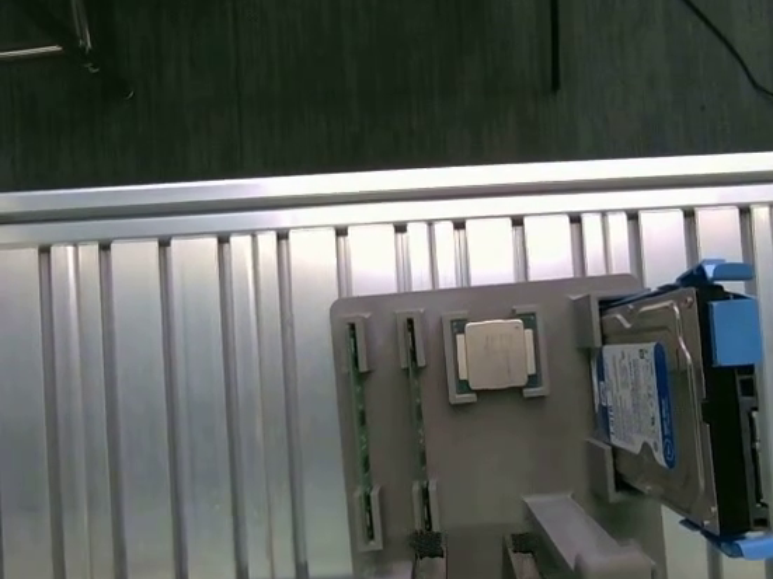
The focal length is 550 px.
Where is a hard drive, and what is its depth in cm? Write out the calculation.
Position in the image: (678, 356)
Edges: (673, 287), (685, 522)
Span in pixels = sqrt((685 - 673)**2 + (522 - 287)**2) = 235 px
Physical span ~ 10.5 cm
Depth = focal length * physical span / span in pixels = 550 * 10.5 / 235 = 24.6 cm
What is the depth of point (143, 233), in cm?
36.8
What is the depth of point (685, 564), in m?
0.374
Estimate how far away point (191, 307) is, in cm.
36.8
